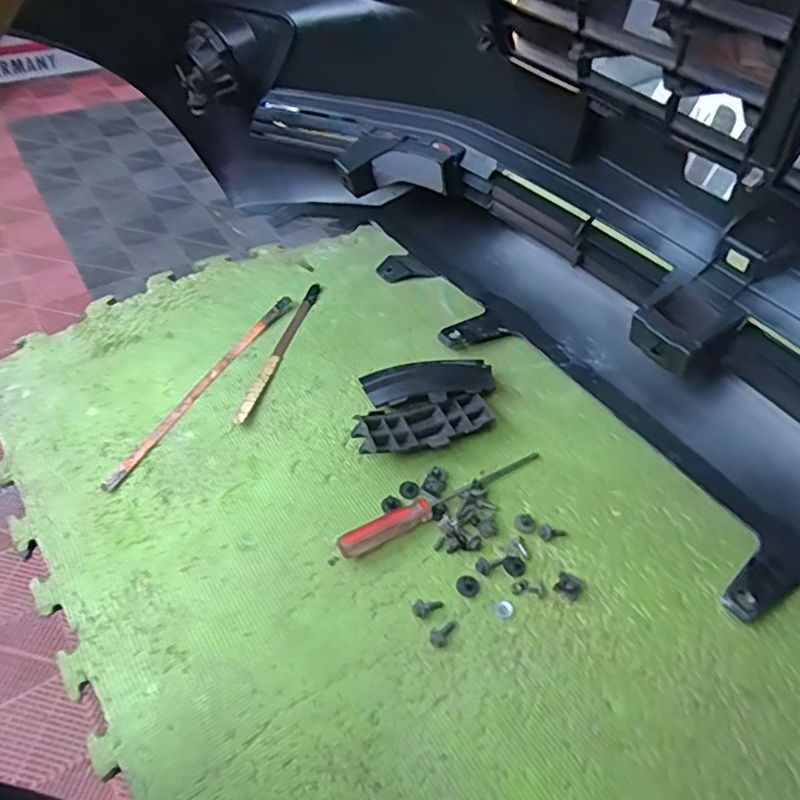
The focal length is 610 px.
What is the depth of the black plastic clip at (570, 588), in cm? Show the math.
Edges: (556, 581), (582, 593)
Actual span across the line of sight ~ 2.5 cm
Apparent span = sqrt((582 - 556)**2 + (593 - 581)**2) = 29 px
Distance from the camera = focal length * actual span / apparent span = 610 * 2.5 / 29 = 52.6 cm
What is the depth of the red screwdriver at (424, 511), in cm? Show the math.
Edges: (340, 551), (536, 453)
Actual span across the line of sight ~ 21.5 cm
Apparent span = sqrt((536 - 340)**2 + (551 - 453)**2) = 219 px
Distance from the camera = focal length * actual span / apparent span = 610 * 21.5 / 219 = 59.9 cm
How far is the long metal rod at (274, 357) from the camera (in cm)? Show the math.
Edges: (318, 284), (237, 426)
Actual span across the line of sight ~ 19.6 cm
Apparent span = sqrt((318 - 237)**2 + (426 - 284)**2) = 163 px
Distance from the camera = focal length * actual span / apparent span = 610 * 19.6 / 163 = 73.3 cm
